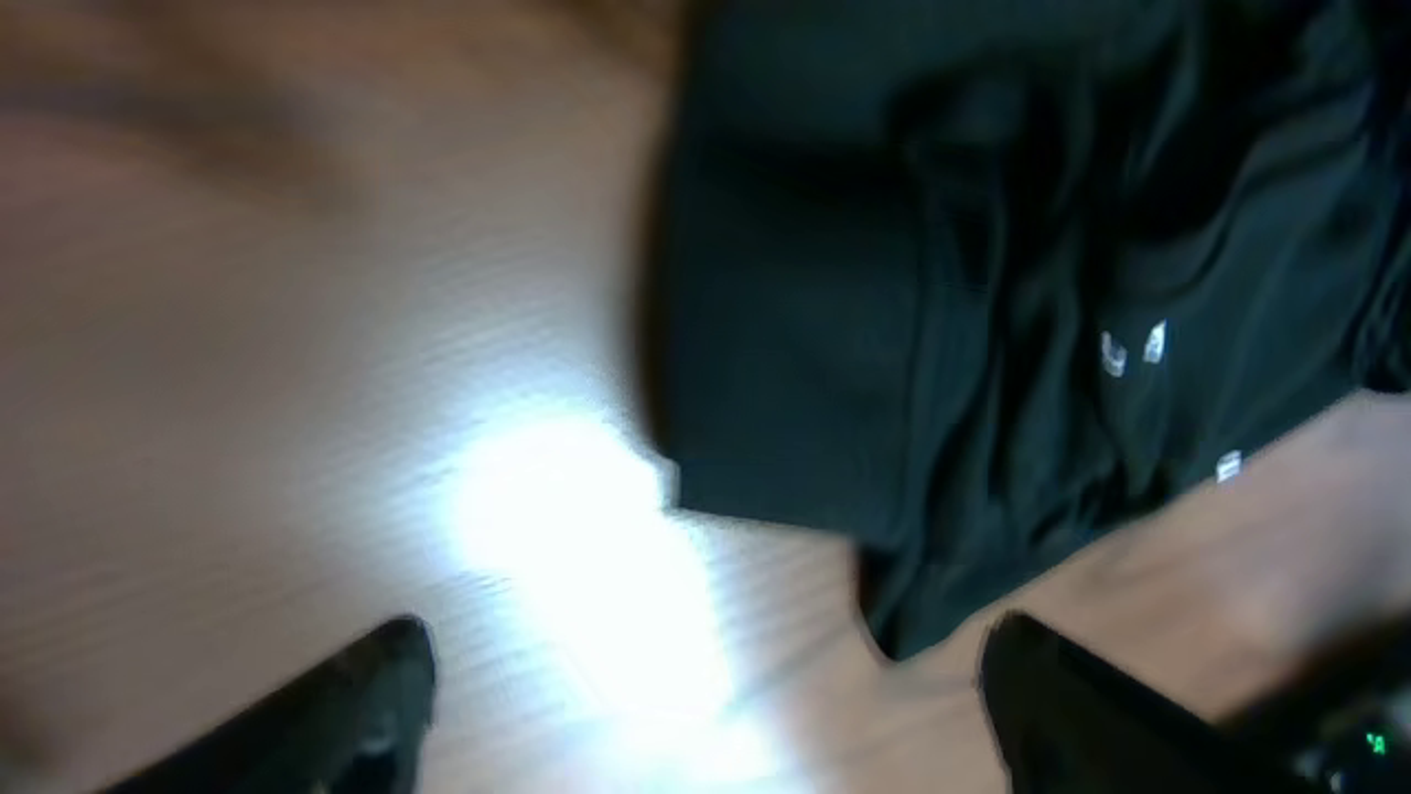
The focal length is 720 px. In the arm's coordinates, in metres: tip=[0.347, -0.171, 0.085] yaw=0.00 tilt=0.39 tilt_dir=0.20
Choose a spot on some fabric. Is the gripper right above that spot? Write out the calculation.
Fabric: pixel (1037, 254)
Going straight down, the gripper lands at: (561, 399)
Offset right in the image ≈ 0.106 m
Offset up in the image ≈ 0.037 m
Image right, in the arm's axes = (cos(yaw), sin(yaw)) = (cos(0.00), sin(0.00)) = (1.000, 0.000)
Image up, in the arm's axes = (-sin(yaw), cos(yaw)) = (0.000, 1.000)
Move = offset right × image right + offset up × image up = 0.106 × (1.000, 0.000) + 0.037 × (0.000, 1.000) = (0.106, 0.037) m
New position = tip + move = (0.347, -0.171) + (0.106, 0.037) = (0.453, -0.134) m
Distance to move = √(0.106² + 0.037²) = 0.112 m
Lined up (within 0.02 m)? 0.112 ≥ 0.02, so no
